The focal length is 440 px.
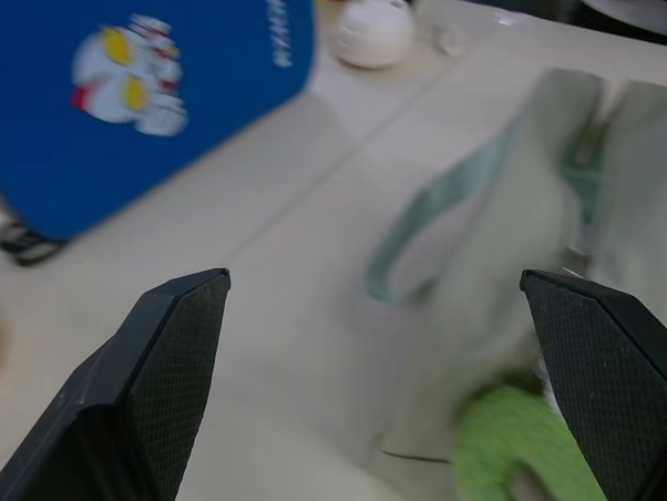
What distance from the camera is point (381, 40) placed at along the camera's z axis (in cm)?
51.7

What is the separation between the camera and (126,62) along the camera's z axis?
0.31 m

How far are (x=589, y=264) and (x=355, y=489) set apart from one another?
0.16m

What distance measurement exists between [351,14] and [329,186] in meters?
0.27

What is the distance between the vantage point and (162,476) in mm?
66

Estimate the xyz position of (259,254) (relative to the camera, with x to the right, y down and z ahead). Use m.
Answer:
(-0.057, 0.003, 0.340)

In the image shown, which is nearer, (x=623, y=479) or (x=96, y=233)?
(x=623, y=479)

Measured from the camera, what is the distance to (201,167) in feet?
1.35

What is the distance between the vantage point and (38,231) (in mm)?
318

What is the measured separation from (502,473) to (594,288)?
0.292 feet

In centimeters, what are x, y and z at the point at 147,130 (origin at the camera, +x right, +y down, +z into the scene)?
(-14.8, -9.6, 34.8)

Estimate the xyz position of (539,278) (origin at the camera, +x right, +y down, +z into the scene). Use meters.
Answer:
(0.048, 0.007, 0.101)

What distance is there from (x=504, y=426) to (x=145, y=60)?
333 mm

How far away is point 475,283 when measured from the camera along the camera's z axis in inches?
5.77

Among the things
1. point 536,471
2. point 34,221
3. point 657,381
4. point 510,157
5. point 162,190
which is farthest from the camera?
point 162,190

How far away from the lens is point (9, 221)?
354 mm

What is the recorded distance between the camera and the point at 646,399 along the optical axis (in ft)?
0.21

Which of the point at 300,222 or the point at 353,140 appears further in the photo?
the point at 353,140

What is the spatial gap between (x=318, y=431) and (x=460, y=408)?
0.11 metres

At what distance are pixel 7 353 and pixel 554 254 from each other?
33.0 cm

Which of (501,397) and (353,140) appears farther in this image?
(353,140)

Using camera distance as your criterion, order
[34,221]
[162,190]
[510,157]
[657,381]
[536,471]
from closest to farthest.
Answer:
1. [657,381]
2. [536,471]
3. [510,157]
4. [34,221]
5. [162,190]

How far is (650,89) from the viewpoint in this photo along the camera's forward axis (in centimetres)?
21.3
